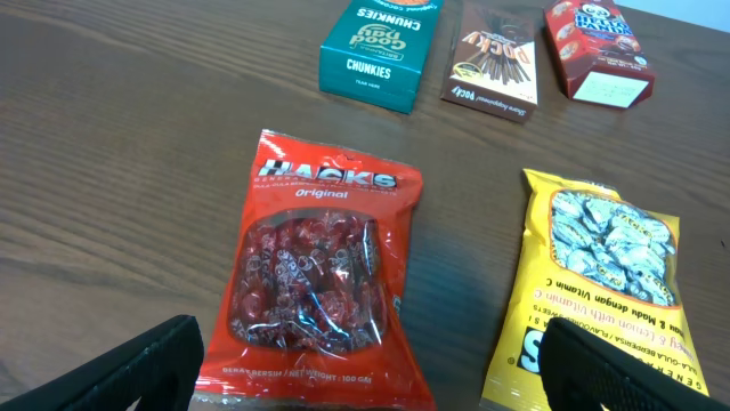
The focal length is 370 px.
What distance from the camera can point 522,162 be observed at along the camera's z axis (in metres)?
0.292

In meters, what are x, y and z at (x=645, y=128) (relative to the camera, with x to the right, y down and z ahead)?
(0.258, -0.072, 0.342)

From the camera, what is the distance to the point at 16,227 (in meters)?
0.205

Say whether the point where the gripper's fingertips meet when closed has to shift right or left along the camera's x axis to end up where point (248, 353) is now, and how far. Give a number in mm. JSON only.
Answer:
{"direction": "left", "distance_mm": 51}

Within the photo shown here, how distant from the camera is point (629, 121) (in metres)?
0.345

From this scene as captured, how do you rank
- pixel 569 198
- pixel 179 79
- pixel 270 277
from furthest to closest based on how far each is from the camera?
pixel 179 79 > pixel 569 198 > pixel 270 277

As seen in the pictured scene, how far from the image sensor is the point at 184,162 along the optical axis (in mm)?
246

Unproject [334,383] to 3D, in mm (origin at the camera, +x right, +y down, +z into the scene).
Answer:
(-14, 75, 157)

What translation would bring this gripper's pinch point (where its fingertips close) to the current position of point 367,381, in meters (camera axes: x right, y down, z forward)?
(0.001, 0.041, 0.062)

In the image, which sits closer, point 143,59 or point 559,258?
point 559,258

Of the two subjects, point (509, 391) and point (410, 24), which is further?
point (410, 24)

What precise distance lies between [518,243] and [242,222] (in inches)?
6.91

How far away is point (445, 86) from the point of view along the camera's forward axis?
0.311 meters

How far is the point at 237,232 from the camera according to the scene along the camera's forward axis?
22.2 centimetres

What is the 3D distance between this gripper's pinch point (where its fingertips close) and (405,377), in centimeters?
7.9

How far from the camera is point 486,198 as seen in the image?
26.5 cm

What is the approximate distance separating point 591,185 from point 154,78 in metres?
0.341

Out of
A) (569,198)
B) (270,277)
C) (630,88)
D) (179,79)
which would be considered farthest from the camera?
(630,88)

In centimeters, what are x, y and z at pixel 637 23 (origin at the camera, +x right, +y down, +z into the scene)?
(34.7, -23.5, 47.2)

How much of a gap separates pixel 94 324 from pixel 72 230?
0.062 meters

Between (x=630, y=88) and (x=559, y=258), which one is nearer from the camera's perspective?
(x=559, y=258)

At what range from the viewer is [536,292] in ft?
0.661

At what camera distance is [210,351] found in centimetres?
16.2

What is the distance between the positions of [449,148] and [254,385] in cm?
21.1

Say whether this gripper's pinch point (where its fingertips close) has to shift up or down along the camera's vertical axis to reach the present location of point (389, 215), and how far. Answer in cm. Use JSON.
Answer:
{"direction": "up", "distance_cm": 2.9}

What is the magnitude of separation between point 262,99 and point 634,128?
334 mm

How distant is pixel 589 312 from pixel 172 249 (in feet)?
0.758
